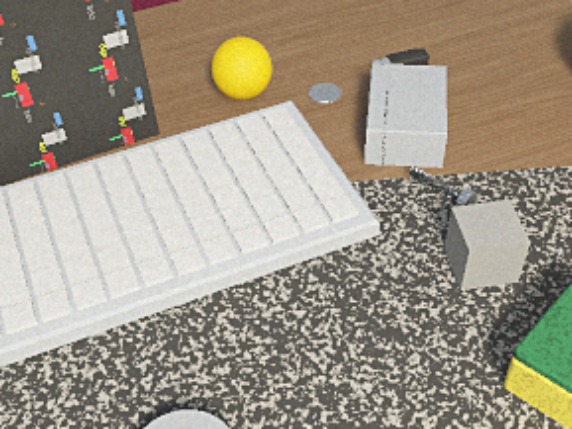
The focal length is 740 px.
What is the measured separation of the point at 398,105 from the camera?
1.596ft

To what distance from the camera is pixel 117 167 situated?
1.554 feet

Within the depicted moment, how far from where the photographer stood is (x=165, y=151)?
483 mm

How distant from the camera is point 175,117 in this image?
1.756 ft

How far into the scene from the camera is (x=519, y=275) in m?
0.41

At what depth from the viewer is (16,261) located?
420 millimetres

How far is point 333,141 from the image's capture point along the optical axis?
1.671 feet

